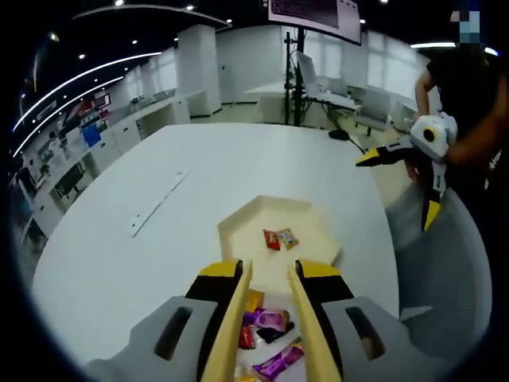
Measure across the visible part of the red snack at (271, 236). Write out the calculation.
True size ≈ 3.5 cm
Edges: (270, 230), (274, 249)
Size in pixels = √((274 − 270)² + (249 − 230)²) = 19 px
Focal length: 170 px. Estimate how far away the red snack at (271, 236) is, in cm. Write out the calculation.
Depth = focal length × true size / size in pixels = 170 × 3.5 / 19 = 31.3 cm
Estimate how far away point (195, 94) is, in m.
3.00
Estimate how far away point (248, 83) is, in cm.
405.8
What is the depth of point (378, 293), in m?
0.20
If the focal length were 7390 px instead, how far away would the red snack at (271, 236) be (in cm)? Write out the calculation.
Depth = focal length × true size / size in pixels = 7390 × 3.5 / 19 = 1361.3 cm
